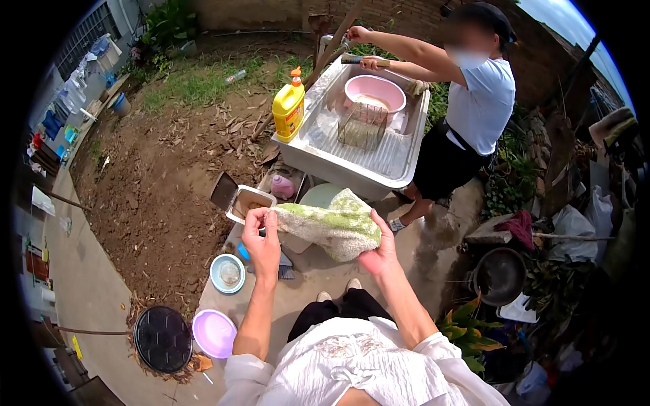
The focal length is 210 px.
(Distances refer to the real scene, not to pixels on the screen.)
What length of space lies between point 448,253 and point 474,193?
0.732 meters

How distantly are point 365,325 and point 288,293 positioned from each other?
1.117m

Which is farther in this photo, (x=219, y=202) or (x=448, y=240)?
(x=448, y=240)

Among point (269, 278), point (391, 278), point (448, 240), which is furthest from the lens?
point (448, 240)

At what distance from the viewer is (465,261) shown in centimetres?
152.9

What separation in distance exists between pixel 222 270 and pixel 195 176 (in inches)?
35.78

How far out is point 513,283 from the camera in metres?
1.032

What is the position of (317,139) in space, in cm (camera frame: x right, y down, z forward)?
(-7.1, -33.5, 88.0)

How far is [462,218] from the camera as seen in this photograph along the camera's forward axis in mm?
1651

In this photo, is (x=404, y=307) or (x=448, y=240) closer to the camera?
(x=404, y=307)

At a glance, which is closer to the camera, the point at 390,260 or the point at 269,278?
the point at 269,278

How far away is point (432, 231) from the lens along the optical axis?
5.196 ft

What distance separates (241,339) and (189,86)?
3.057m

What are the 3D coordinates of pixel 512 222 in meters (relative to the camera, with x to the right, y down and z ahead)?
(1.292, 0.049, 1.092)

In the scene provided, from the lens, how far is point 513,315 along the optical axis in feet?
3.263

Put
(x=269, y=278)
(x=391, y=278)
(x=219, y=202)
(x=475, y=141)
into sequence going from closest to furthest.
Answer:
(x=269, y=278) < (x=391, y=278) < (x=475, y=141) < (x=219, y=202)

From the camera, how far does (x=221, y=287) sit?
123.3cm

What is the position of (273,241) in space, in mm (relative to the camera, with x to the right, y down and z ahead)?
(-101, 43, 335)

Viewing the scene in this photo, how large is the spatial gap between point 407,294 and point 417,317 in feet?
0.181

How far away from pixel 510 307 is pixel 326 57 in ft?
6.536

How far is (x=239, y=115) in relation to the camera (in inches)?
72.32

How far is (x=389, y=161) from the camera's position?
82.1 cm

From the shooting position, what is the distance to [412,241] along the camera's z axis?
5.153 ft
